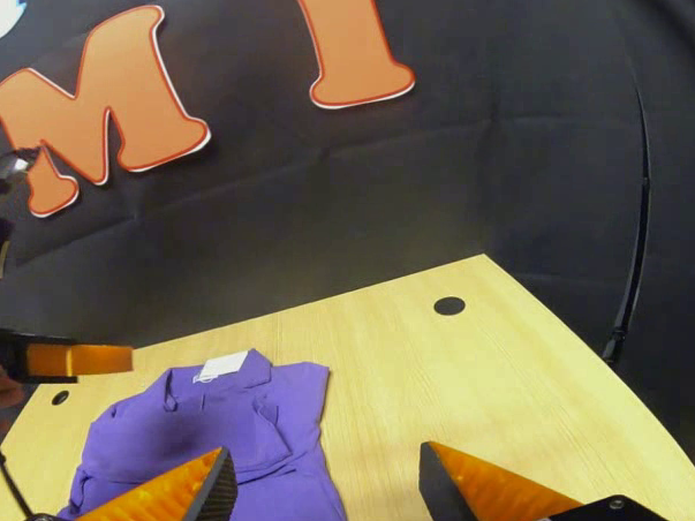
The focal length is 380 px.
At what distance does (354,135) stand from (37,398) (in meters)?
0.939

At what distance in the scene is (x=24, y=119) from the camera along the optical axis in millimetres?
375

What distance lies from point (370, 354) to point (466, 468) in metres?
0.449

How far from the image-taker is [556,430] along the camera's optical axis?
1.069 feet

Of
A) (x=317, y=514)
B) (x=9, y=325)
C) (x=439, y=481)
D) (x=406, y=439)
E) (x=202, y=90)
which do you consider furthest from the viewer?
(x=9, y=325)

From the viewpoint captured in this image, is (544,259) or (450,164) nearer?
(450,164)

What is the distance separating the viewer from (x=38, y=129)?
39.4cm

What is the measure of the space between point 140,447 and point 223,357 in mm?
240

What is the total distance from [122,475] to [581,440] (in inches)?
22.14

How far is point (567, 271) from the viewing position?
740 mm

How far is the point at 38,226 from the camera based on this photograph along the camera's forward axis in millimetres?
489

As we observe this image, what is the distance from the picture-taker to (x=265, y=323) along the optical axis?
714 millimetres

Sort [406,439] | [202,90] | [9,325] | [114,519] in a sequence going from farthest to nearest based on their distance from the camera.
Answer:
[9,325], [202,90], [406,439], [114,519]

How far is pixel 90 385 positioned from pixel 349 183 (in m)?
0.705

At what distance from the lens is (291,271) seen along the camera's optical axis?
0.687 m

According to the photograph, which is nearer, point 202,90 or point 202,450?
point 202,450

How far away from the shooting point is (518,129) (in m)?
0.590

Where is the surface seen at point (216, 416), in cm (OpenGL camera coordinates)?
(-18.8, -25.5, -47.1)

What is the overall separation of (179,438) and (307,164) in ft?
1.642

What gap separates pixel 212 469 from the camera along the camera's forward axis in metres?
0.111

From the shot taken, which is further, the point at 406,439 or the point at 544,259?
the point at 544,259

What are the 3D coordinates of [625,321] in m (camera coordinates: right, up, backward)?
(0.744, -0.153, -0.772)

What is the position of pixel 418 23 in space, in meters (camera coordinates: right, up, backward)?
(0.118, 0.411, -0.449)
